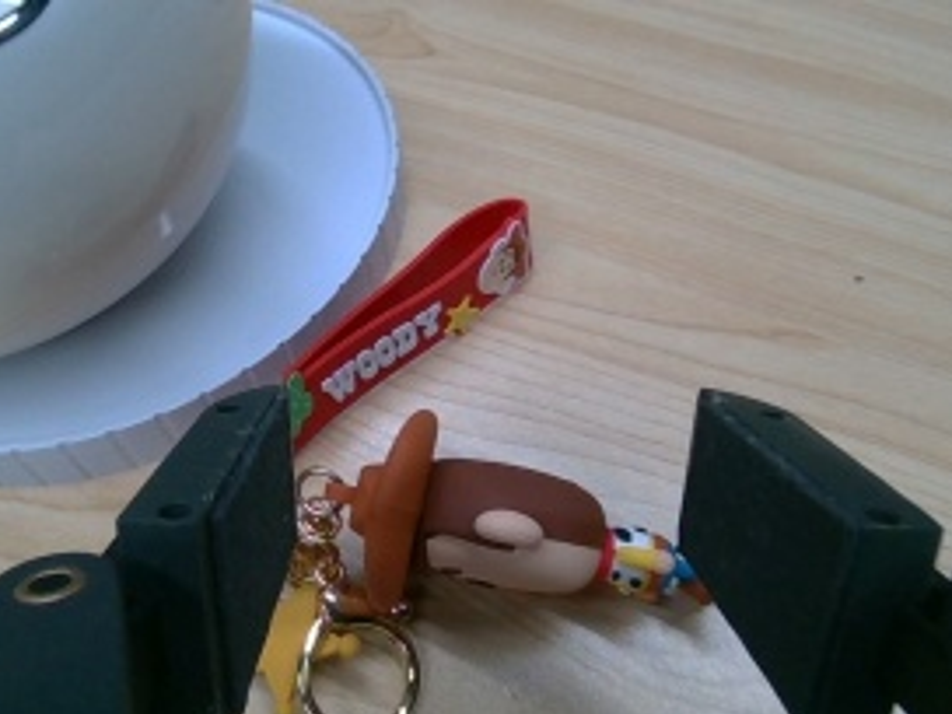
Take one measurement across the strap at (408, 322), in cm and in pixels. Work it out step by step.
Real size: about 1.8 cm
Edge pixels: (378, 288), (429, 346)
Size in pixels = sqrt((429 - 378)^2 + (346 - 288)^2) = 77 px
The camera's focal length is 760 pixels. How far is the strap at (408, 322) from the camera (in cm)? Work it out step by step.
Distance = focal length * real size / size in pixels = 760 * 1.8 / 77 = 17.8 cm
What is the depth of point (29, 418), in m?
0.16
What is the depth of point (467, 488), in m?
0.13
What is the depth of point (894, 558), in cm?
7.1
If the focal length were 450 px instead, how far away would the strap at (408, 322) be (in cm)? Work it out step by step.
Distance = focal length * real size / size in pixels = 450 * 1.8 / 77 = 10.5 cm
